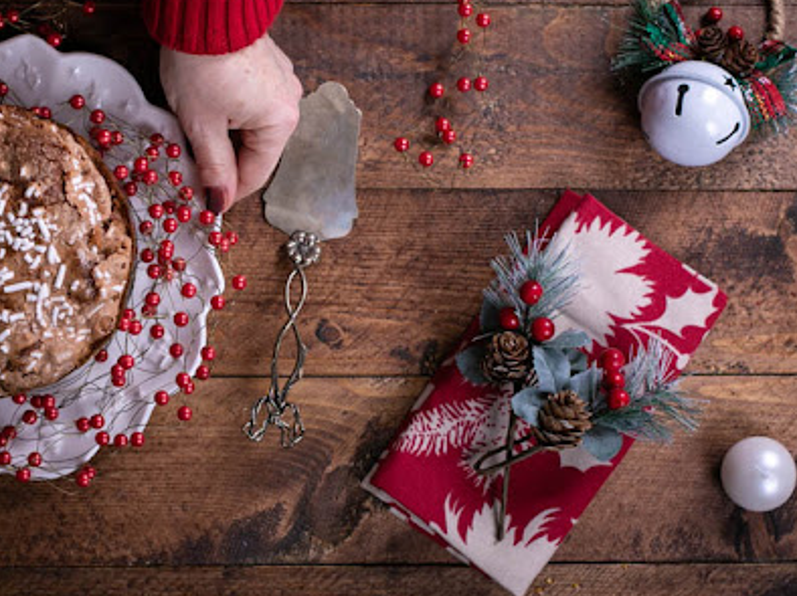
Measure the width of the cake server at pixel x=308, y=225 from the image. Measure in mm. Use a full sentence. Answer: In reality, the cake server at pixel x=308, y=225 is 62 mm wide.
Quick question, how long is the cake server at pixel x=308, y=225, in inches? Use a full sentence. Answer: Measured along its longest side, the cake server at pixel x=308, y=225 is about 10.2 in.
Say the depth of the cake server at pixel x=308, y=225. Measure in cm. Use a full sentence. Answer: The z-distance from the camera to the cake server at pixel x=308, y=225 is 85.6 cm.
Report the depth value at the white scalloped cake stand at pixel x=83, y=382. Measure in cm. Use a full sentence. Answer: The estimated depth of the white scalloped cake stand at pixel x=83, y=382 from the camera is 80.6 cm.
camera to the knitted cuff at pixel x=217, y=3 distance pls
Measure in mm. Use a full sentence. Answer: The z-distance from the camera to the knitted cuff at pixel x=217, y=3 is 710 mm.
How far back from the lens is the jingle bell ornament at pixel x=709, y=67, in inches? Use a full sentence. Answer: From the viewpoint of this photo, the jingle bell ornament at pixel x=709, y=67 is 32.2 in away.
